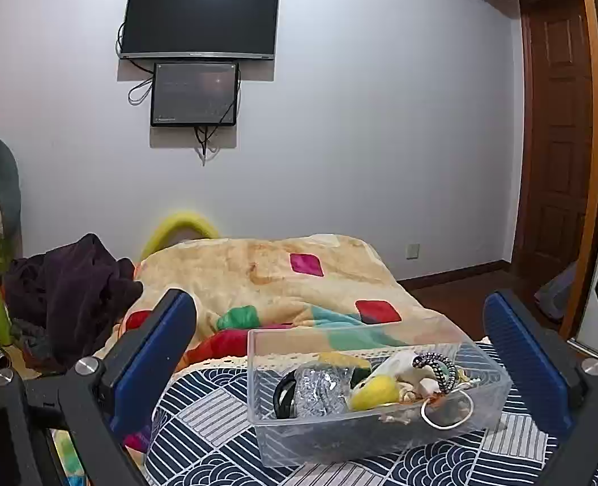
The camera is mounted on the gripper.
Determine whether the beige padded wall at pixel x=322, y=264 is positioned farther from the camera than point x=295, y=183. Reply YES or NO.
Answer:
Can't see any beige padded wall
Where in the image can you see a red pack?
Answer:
Red pack not found
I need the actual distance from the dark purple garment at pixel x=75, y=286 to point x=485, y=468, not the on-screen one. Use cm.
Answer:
82 cm
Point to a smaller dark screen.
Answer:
x=195, y=95
